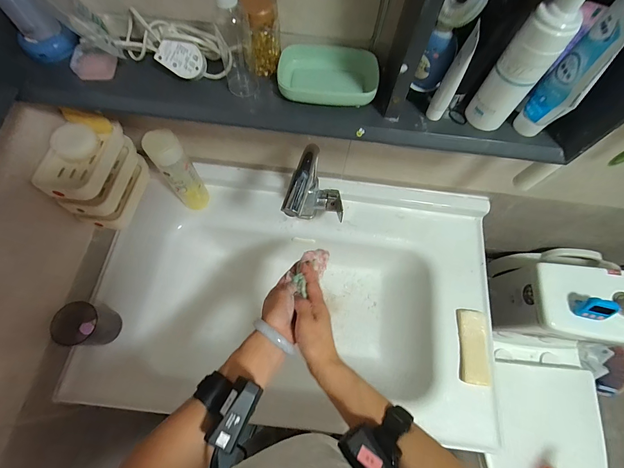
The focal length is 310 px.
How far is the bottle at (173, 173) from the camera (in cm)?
61.3
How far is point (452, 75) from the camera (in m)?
0.333
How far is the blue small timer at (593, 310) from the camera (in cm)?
64.9
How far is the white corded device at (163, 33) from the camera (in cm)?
39.1
